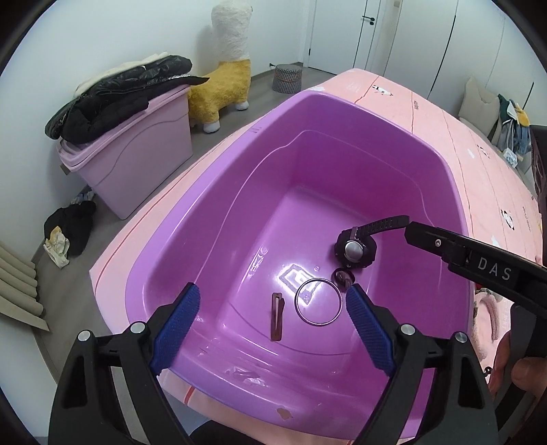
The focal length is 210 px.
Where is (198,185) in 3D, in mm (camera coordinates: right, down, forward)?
(-53, -31, 139)

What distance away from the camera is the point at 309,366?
0.242 m

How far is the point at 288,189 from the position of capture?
37.9 cm

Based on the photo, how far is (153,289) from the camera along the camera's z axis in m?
0.106

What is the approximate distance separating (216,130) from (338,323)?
4.470ft

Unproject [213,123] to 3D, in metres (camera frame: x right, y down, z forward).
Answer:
(-0.399, -0.692, 1.215)

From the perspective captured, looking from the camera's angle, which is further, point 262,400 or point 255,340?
point 255,340

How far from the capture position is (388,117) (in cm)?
63.0

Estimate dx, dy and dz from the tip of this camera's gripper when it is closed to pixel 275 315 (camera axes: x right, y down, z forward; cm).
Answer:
(0.2, 8.4, 14.2)

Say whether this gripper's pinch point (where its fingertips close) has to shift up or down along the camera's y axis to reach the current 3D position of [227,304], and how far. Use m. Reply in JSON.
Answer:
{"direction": "down", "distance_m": 0.069}

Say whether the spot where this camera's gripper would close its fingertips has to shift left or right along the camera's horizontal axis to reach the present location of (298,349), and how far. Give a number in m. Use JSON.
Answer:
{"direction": "right", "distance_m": 0.034}

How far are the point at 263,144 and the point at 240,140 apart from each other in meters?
0.034

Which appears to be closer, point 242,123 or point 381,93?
point 381,93

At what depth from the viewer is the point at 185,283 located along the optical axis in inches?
5.83

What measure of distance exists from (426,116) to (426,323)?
1.087 m

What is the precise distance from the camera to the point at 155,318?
0.249ft

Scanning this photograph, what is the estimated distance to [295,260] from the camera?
32.0 cm

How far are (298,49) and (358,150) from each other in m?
2.930

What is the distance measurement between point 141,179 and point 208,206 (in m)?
0.954

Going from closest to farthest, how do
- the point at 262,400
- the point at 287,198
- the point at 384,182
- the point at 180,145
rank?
1. the point at 262,400
2. the point at 384,182
3. the point at 287,198
4. the point at 180,145

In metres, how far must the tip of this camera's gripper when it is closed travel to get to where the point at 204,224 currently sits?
0.067

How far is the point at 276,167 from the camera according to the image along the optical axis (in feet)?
0.874

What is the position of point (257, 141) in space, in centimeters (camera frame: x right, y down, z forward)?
(-1.5, -8.1, 18.3)

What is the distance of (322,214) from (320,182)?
6.1cm

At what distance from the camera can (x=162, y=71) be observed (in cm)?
66.3

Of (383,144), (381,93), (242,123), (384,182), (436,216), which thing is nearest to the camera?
(436,216)
